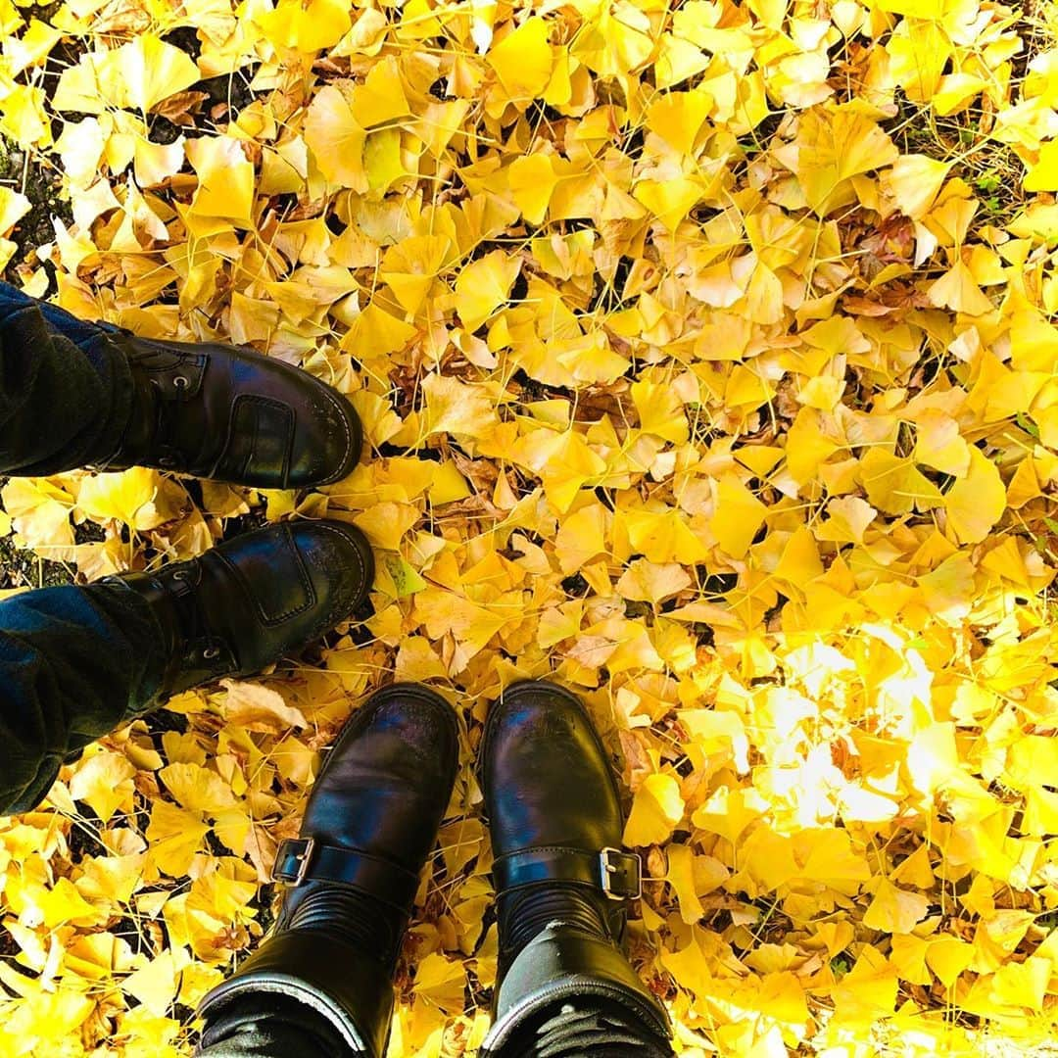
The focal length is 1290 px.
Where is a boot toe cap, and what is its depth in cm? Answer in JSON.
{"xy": [388, 777], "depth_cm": 99.5}
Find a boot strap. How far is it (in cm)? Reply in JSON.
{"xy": [572, 869], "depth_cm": 96.4}
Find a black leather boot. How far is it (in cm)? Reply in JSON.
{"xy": [253, 598], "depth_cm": 99.0}
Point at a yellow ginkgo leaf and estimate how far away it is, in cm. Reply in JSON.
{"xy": [336, 139], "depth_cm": 96.5}
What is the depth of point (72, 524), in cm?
103.5
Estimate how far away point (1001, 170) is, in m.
0.965
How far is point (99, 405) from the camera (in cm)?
88.8
